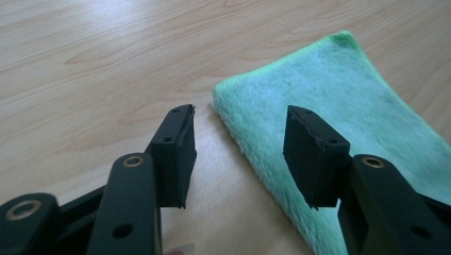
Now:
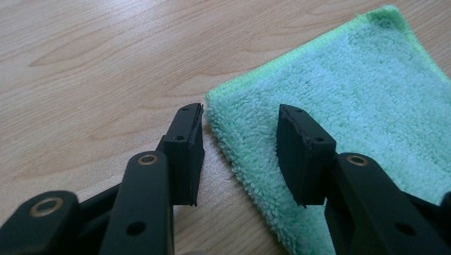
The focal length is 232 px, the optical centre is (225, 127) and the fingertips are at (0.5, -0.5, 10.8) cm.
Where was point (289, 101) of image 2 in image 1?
[276, 98]
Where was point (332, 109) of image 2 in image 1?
[307, 104]
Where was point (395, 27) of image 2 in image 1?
[350, 46]
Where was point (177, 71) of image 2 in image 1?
[187, 72]
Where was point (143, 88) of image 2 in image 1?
[160, 84]
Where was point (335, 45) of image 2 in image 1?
[308, 57]
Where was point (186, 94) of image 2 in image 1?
[196, 90]
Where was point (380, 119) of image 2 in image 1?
[342, 113]
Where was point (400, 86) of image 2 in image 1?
[355, 89]
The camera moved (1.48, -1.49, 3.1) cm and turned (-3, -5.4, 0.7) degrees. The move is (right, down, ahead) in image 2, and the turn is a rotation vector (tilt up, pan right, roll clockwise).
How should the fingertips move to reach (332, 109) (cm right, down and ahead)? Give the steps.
Match in image 1: (307, 104)
Lens distortion: small
With the camera's turn undone = (307, 104) rotated by (3, 5.4, -0.7) degrees = (333, 89)
Disparity in y = 89 - 109 = -20 px
Pixels from centre = 89 - 127 = -38 px
Depth = (focal length * move down - pixels from centre * move ahead) / disparity = (232 * (-1.49) - (-38) * 3.1) / (-20) = (-345.68 - (-117.8)) / (-20) = -227.88 / (-20) = 11.4 cm
Right of the camera = (x - centre x) * depth / focal length = (332 - 225) * 11.4 / 232 = 5.3 cm
Down from the camera = (y - centre y) * depth / focal length = (109 - 127) * 11.4 / 232 = -0.9 cm
Offset = (right, down, depth) - fingertips = (5.3, -0.9, 11.4) - (0.5, -0.5, 10.8) = (4.8, -0.4, 0.6) cm
Between the fingers? maybe
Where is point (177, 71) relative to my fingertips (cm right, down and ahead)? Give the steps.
Match in image 1: (187, 72)
Lens distortion: small
With the camera's turn undone = (187, 72) rotated by (3, 5.4, -0.7) degrees = (208, 60)
Disparity in x = 208 - 177 = 31 px
Pixels from centre = 208 - 225 = -17 px
Depth = (focal length * move right - pixels from centre * move ahead) / disparity = (232 * 1.48 - (-17) * 3.1) / 31 = (343.36 - (-52.7)) / 31 = 396.06 / 31 = 12.8 cm
Right of the camera = (x - centre x) * depth / focal length = (177 - 225) * 12.8 / 232 = -2.6 cm
Down from the camera = (y - centre y) * depth / focal length = (71 - 127) * 12.8 / 232 = -3.1 cm
Offset = (right, down, depth) - fingertips = (-2.6, -3.1, 12.8) - (0.5, -0.5, 10.8) = (-3.1, -2.6, 2.0) cm
Between the fingers? no
